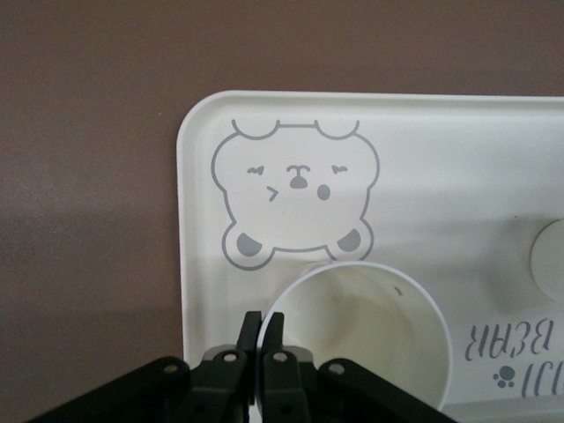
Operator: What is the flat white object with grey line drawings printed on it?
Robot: A tray
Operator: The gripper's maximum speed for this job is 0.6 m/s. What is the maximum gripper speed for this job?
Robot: 0.6 m/s
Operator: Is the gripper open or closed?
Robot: The gripper is closed, or very nearly so, on the rim of the cup.
Operator: Checking: how far is the tray at [441, 175] from my camera right now? (in inches) Answer in a sentence.
Robot: The distance from the camera to the tray at [441, 175] is 8.6 inches.
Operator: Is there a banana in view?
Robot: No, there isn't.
Operator: What is the distance between the camera and the spot at [514, 377]? (in inches) Answer in a sentence.
Robot: The estimated depth of the spot at [514, 377] from the camera is 9.0 inches.
